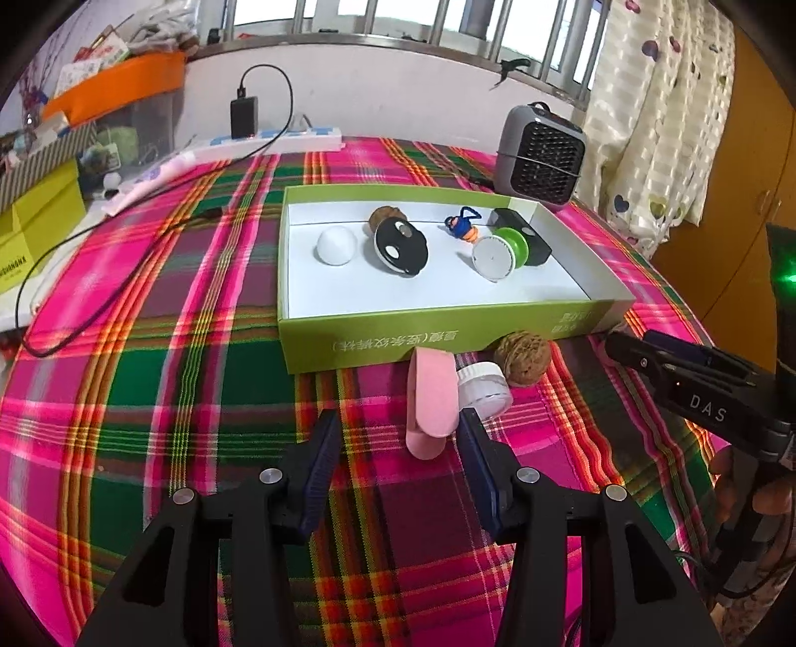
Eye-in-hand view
Please check if the white ball near <336, 248>'s width goes beyond 1.4 in. (yes/no) Answer: No
Let me check the distance from the blue-orange toy near <460, 225> to the white ball near <336, 248>. Answer: 4.3 in
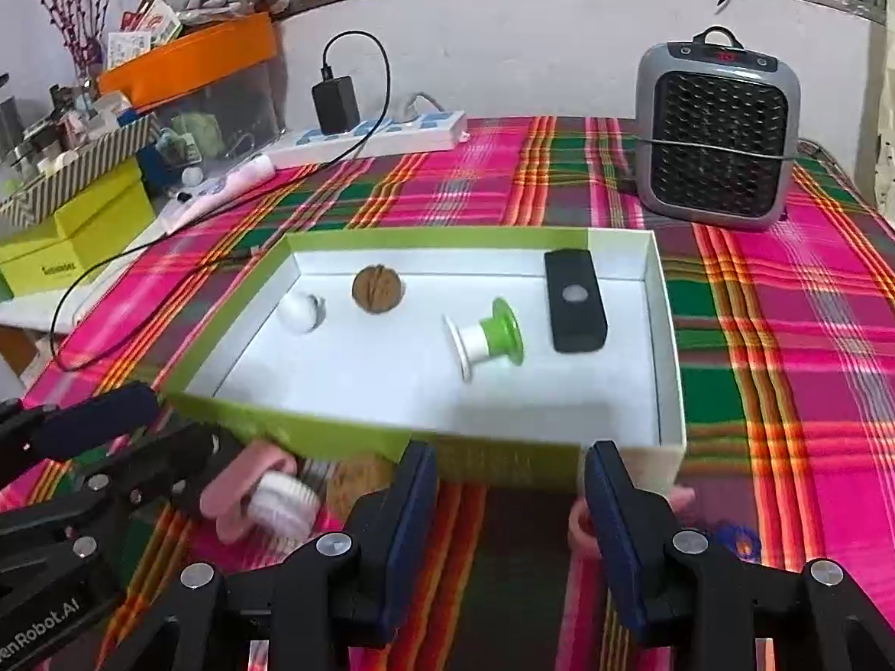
Please check if the walnut near <376, 287>'s width goes beyond 2 in. (yes/no) Answer: No
Let me check the distance from the walnut near <376, 287> to the pink clip near <223, 497>. Answer: 5.7 in
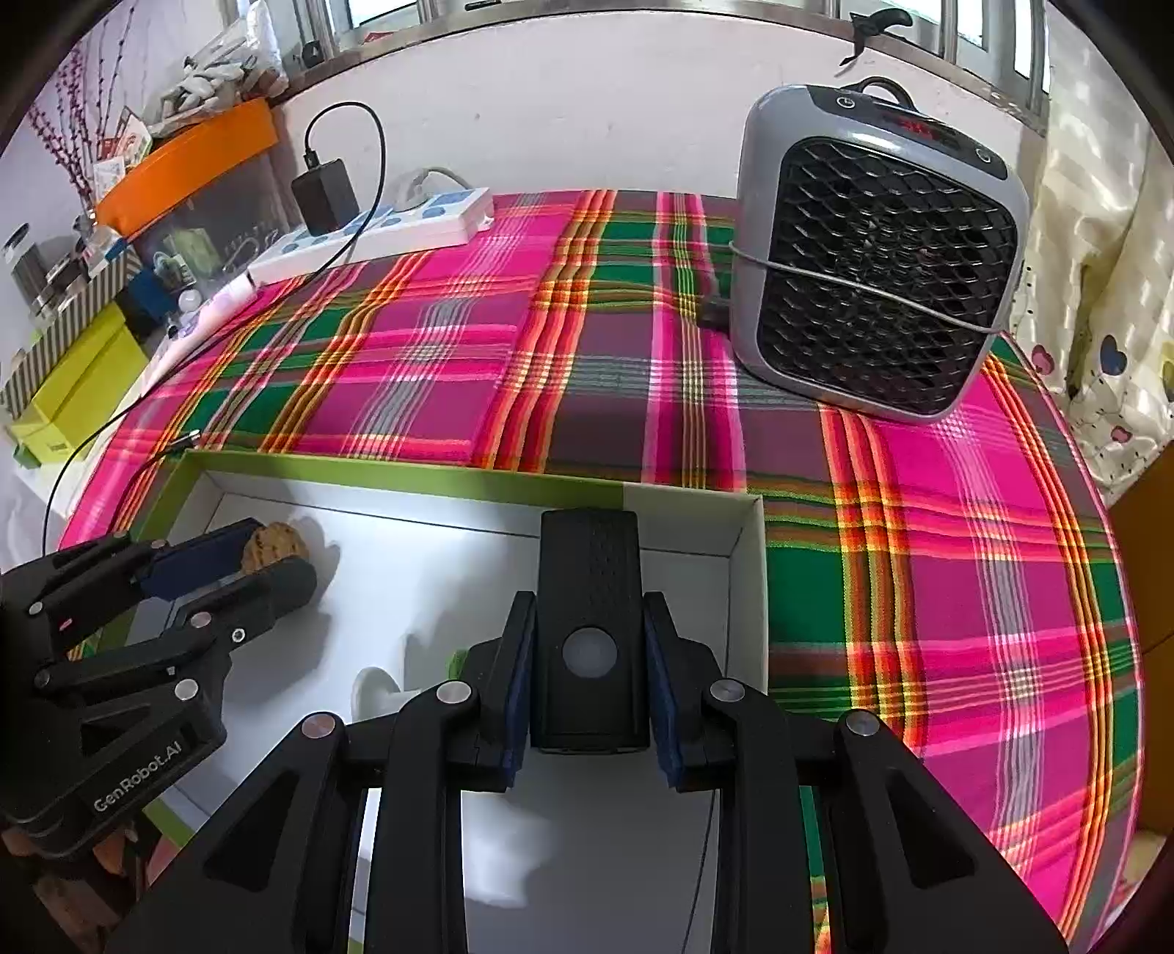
Let me check the distance from the grey heater near <878, 243> to the plaid cloth near <947, 588>. Answer: 5.0 in
